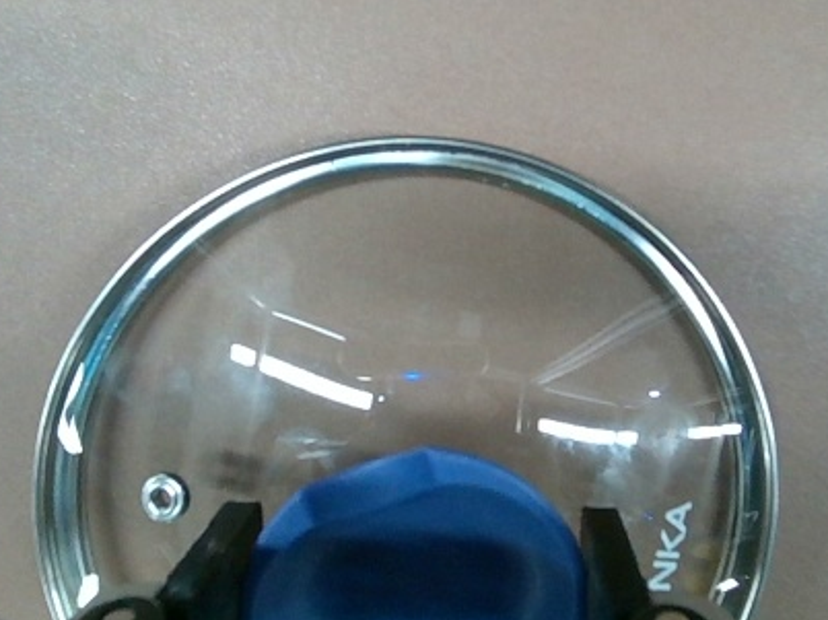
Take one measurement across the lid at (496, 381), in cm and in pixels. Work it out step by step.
Physical size: about 16.0 cm
Edge pixels: (54, 380), (757, 382)
Apparent size = sqrt((757 - 54)^2 + (382 - 380)^2) = 703 px
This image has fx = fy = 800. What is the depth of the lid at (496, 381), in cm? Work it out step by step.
Distance = focal length * physical size / apparent size = 800 * 16.0 / 703 = 18.2 cm
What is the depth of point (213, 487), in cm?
18.5
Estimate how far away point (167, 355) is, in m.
0.182
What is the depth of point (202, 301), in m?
0.181
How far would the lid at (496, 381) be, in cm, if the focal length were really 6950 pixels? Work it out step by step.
Distance = focal length * physical size / apparent size = 6950 * 16.0 / 703 = 158.2 cm
